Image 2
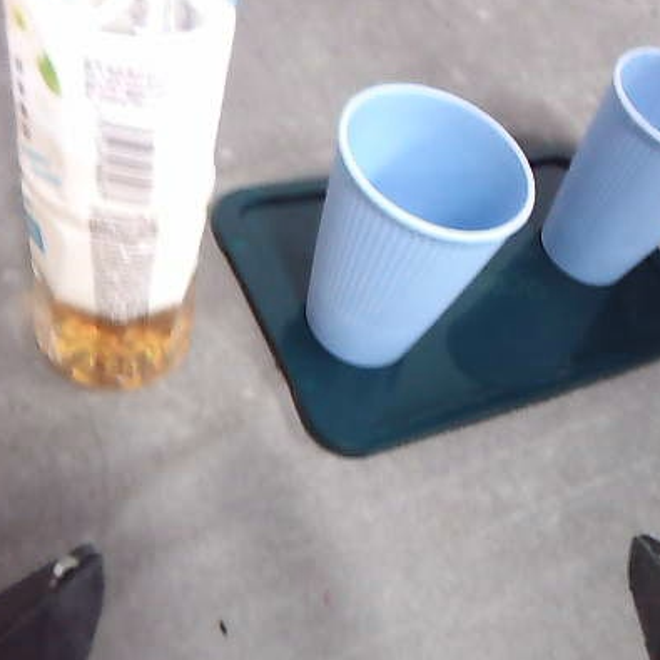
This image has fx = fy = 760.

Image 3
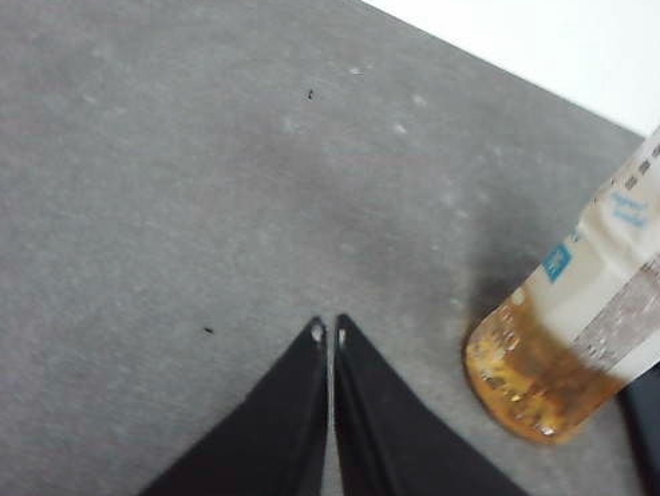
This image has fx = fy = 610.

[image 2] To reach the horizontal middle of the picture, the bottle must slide right.
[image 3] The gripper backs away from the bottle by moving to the left.
